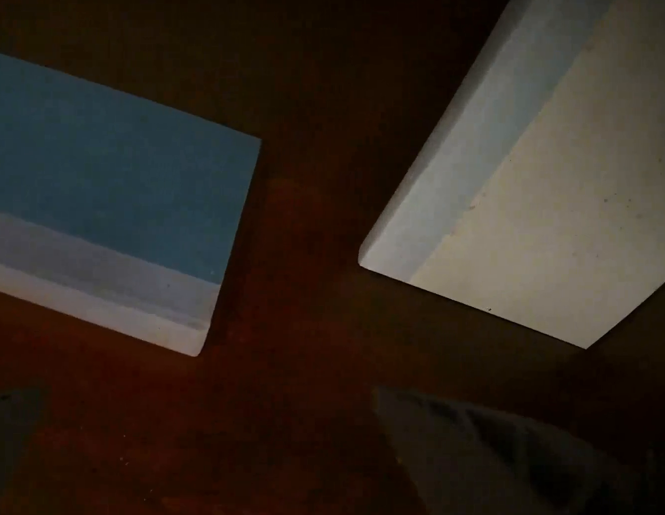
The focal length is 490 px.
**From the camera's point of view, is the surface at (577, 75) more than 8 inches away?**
Yep.

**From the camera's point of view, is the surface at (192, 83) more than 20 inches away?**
Nope.

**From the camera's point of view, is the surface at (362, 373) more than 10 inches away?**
Yep.

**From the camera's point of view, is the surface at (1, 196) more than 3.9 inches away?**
Yep.

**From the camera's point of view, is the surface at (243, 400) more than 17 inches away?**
Nope.

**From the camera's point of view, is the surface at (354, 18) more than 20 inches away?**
Nope.

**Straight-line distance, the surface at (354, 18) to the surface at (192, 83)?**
4.4 inches.

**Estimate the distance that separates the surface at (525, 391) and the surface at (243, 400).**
7.8 inches.

